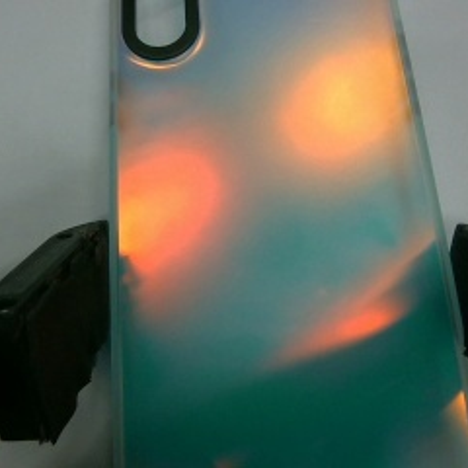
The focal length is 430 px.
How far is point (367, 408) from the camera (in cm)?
8.3
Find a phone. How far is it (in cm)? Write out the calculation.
Position in the image: (275, 242)
Opposite edges: (112, 234), (443, 234)
Span in pixels = 443 − 112 = 331 px
Real span ≈ 7.2 cm
Distance from the camera = focal length × real span / span in pixels = 430 × 7.2 / 331 = 9.4 cm
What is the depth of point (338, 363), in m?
0.085
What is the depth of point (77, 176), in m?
0.106
